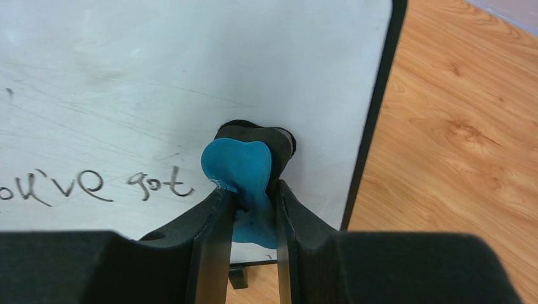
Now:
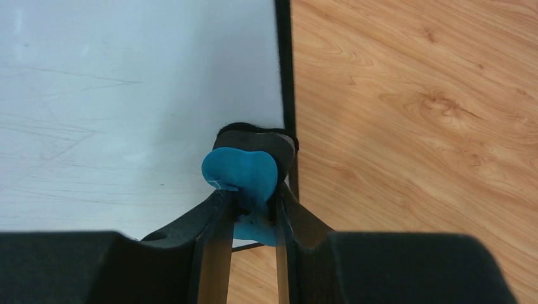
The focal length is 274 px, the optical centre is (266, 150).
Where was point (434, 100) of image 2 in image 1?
[458, 126]
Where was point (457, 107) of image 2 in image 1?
[479, 134]
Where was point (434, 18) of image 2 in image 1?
[459, 55]
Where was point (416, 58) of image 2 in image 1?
[443, 88]
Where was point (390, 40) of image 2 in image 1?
[420, 71]
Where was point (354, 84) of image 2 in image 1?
[387, 108]
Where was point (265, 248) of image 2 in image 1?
hidden
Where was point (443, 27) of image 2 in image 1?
[468, 63]
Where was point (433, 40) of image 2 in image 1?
[459, 74]
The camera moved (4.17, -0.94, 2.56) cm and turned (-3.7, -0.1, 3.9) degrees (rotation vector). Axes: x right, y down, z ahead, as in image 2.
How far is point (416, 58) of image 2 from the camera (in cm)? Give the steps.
In image 1: (443, 88)
Lens distortion: small
Without the rotation = (443, 88) rotated by (3.7, 0.1, -3.9) degrees = (442, 57)
Shift in x = 442 − 416 = 26 px
Pixels from centre = 442 − 266 = 176 px
Depth = (focal length × move right − pixels from centre × move ahead) / shift = (274 × 4.17 − 176 × 2.56) / 26 = (1142.58 − 450.56) / 26 = 692.02 / 26 = 26.6 cm
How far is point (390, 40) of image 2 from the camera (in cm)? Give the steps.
In image 1: (420, 71)
Lens distortion: small
Without the rotation = (420, 71) rotated by (3.7, 0.1, -3.9) degrees = (418, 41)
Shift in x = 418 − 390 = 28 px
Pixels from centre = 418 − 266 = 152 px
Depth = (focal length × move right − pixels from centre × move ahead) / shift = (274 × 4.17 − 152 × 2.56) / 28 = (1142.58 − 389.12) / 28 = 753.46 / 28 = 26.9 cm
